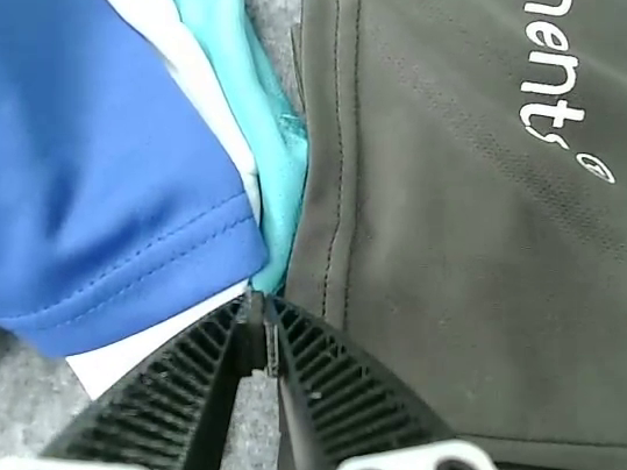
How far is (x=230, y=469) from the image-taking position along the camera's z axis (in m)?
0.143

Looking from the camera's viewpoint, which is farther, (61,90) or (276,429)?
(276,429)

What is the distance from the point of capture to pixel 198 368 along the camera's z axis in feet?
0.312

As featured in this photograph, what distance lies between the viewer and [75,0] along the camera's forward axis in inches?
4.86

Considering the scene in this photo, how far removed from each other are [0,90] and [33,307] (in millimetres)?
48

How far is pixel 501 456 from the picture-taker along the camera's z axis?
0.443 ft

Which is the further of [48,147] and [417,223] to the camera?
[417,223]

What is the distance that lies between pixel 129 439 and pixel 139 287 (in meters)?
0.046

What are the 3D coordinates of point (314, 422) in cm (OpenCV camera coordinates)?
(0.0, 3.0, 8.5)

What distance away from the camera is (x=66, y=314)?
120mm

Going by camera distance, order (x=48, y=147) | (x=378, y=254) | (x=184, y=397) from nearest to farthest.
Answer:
(x=184, y=397) < (x=48, y=147) < (x=378, y=254)

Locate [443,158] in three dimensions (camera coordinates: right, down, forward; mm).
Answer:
(36, -21, 147)

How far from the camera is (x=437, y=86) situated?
15.2cm

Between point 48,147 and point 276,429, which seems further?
point 276,429

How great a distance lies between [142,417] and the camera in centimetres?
8.4

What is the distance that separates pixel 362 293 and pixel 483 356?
35 millimetres

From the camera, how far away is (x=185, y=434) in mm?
81

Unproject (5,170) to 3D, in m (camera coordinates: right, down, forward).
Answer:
(-0.065, -0.013, 0.108)

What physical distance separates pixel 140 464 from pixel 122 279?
5.3cm

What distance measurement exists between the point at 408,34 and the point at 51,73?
0.098m

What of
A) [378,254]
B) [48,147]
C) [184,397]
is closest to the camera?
[184,397]

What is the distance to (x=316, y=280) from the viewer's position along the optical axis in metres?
0.134

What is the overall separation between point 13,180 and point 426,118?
10.5 cm
